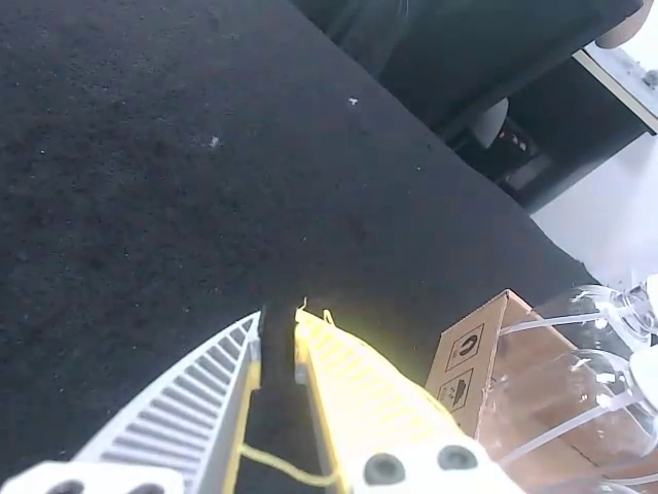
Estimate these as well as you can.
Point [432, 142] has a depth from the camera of 39.3 cm.
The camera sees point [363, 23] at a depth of 53.6 cm.
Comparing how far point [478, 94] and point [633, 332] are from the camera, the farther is point [478, 94].
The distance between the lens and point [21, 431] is 14.7 cm.
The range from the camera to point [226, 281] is 21.3 cm.
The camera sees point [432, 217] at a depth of 33.1 cm.
